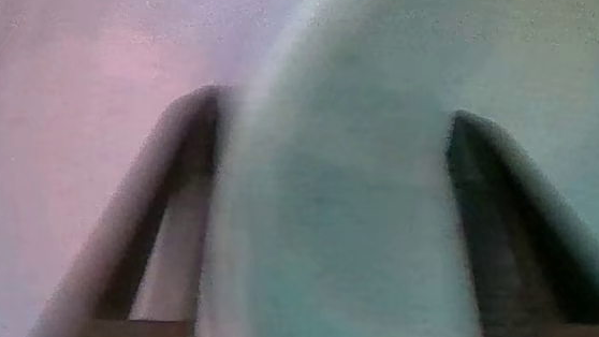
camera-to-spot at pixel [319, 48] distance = 12 cm
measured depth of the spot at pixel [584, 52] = 13 cm
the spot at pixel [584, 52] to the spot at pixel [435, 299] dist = 6 cm
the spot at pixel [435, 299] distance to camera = 14 cm
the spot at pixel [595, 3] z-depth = 13 cm
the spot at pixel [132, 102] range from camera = 12 cm
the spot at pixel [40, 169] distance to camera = 12 cm
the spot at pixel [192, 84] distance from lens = 12 cm
